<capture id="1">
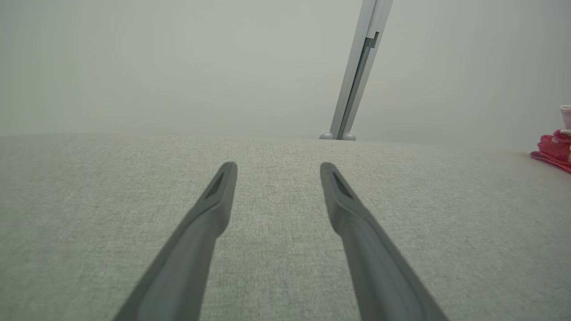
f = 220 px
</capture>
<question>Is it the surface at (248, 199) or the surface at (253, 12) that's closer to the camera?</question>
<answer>surface at (248, 199)</answer>
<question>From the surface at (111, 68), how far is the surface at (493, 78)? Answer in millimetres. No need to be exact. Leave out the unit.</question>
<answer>980</answer>
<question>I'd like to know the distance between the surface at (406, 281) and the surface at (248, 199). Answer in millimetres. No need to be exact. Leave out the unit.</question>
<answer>139</answer>
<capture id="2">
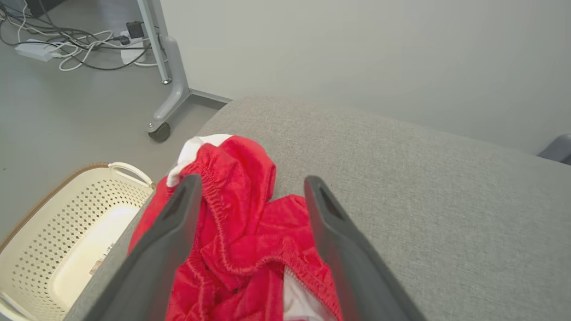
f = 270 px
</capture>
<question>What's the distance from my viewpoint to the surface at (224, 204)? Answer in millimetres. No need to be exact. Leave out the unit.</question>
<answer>221</answer>
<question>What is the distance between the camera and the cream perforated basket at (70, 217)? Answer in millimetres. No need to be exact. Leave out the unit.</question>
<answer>553</answer>
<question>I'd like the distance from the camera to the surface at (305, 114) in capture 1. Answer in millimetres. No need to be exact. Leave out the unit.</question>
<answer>586</answer>
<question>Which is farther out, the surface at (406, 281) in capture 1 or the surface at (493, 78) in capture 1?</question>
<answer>surface at (493, 78) in capture 1</answer>
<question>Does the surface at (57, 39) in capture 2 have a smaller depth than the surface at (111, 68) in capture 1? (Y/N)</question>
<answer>N</answer>
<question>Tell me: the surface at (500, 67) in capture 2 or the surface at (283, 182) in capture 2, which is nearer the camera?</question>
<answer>surface at (283, 182) in capture 2</answer>
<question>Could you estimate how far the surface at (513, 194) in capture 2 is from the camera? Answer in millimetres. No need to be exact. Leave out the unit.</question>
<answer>308</answer>
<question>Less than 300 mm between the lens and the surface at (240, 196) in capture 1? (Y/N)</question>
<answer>Y</answer>
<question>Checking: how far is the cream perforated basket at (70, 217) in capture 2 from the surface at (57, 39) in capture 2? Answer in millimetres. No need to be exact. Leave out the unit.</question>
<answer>1205</answer>
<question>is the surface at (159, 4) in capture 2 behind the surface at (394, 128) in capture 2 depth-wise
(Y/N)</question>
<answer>Y</answer>
